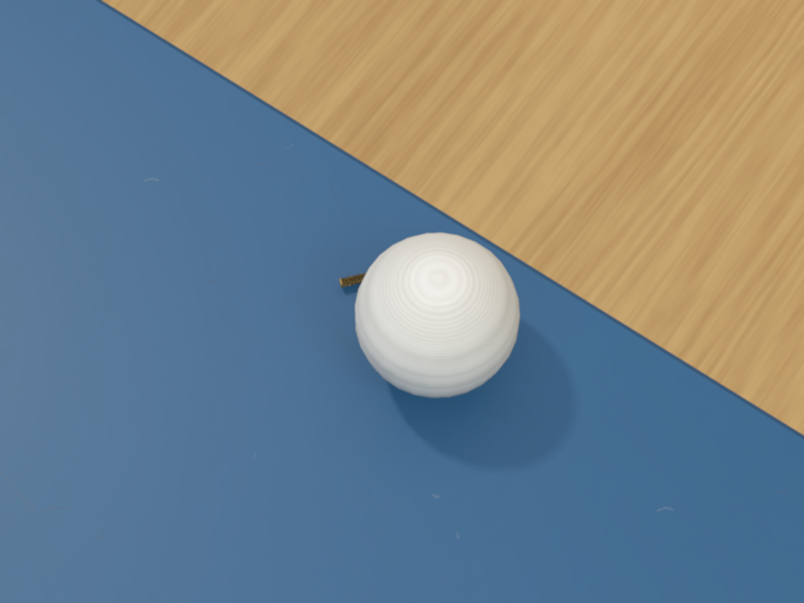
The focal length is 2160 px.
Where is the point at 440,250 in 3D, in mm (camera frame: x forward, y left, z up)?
(558, -10, 13)

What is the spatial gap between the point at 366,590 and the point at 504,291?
0.085m

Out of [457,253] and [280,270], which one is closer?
[457,253]

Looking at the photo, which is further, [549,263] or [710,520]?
[549,263]

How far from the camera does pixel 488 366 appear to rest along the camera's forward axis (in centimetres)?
56.1

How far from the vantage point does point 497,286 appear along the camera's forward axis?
0.558 metres

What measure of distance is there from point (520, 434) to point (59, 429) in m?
0.124

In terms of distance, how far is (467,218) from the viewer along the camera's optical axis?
1.552m

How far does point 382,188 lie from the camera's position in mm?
613

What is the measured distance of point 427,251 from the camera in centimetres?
55.8

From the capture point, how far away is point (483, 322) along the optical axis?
1.816 ft

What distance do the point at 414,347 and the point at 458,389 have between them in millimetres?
19

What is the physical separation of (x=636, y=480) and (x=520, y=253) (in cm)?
96.9

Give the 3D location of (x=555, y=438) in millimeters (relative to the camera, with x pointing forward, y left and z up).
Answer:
(580, -41, -37)

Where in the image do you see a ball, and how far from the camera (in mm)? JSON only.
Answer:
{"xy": [436, 315], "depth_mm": 550}

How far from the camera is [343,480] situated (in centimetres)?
57.5

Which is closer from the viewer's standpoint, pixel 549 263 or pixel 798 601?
pixel 798 601

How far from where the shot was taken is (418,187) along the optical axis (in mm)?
1564
